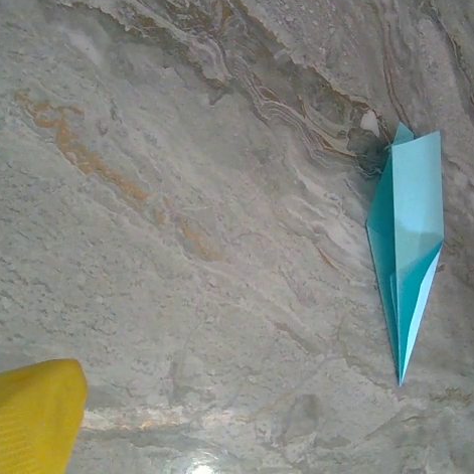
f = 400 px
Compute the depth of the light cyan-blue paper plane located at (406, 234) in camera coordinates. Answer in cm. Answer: The depth is 30.5 cm.
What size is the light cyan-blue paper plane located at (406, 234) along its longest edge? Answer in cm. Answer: Best guess, 20.7 cm.
